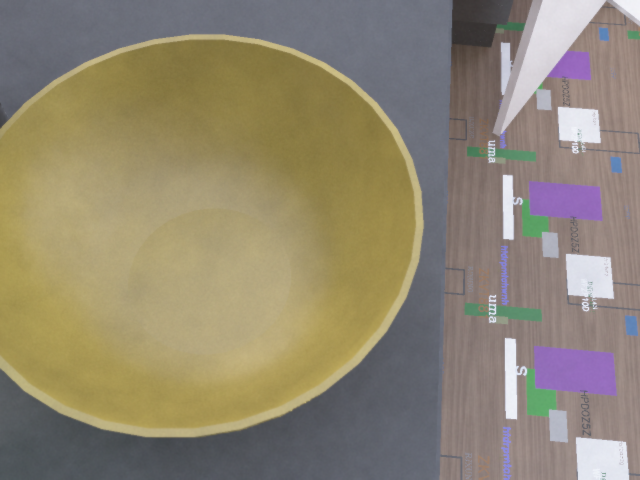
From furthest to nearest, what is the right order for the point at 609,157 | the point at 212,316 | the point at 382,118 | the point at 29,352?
1. the point at 609,157
2. the point at 212,316
3. the point at 382,118
4. the point at 29,352

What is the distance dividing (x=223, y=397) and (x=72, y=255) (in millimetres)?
101

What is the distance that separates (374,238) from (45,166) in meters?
0.15

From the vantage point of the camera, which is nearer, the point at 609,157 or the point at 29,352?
the point at 29,352

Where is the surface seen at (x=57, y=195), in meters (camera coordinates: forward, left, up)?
(0.376, 0.121, 0.020)

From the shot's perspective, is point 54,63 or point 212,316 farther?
point 54,63

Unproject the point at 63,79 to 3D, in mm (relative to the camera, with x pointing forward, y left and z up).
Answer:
(362, 114, 71)

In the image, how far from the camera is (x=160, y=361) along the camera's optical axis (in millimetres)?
362

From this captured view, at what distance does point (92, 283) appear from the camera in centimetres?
37.8

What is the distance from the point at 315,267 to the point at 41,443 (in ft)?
0.47

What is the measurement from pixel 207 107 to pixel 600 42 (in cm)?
132.0

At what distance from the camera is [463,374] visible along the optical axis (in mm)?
1220

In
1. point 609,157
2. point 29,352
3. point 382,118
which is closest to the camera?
point 29,352

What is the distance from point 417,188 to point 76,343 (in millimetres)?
160

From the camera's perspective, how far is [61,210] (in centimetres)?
37.7

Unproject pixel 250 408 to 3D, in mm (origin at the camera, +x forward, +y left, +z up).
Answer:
(324, 28, -67)

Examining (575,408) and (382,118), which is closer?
(382,118)

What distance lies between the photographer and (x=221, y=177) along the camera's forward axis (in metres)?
0.41

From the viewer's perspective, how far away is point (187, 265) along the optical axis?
15.27 inches

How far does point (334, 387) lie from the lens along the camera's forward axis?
0.36 meters

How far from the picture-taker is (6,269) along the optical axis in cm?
34.4

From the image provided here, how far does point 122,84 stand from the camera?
1.247ft

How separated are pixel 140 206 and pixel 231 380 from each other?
0.336 ft
